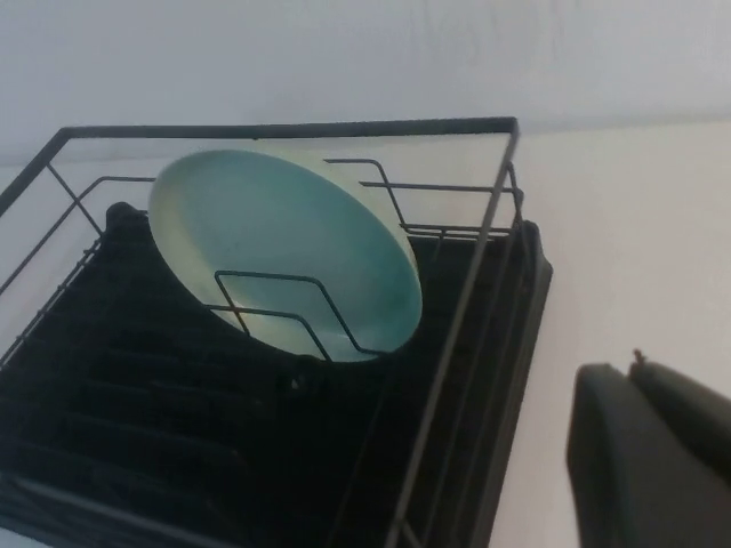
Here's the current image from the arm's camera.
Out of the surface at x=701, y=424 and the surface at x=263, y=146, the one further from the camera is the surface at x=263, y=146.
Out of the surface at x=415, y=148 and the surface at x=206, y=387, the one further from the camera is the surface at x=415, y=148.
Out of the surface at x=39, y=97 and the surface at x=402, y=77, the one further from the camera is the surface at x=39, y=97.
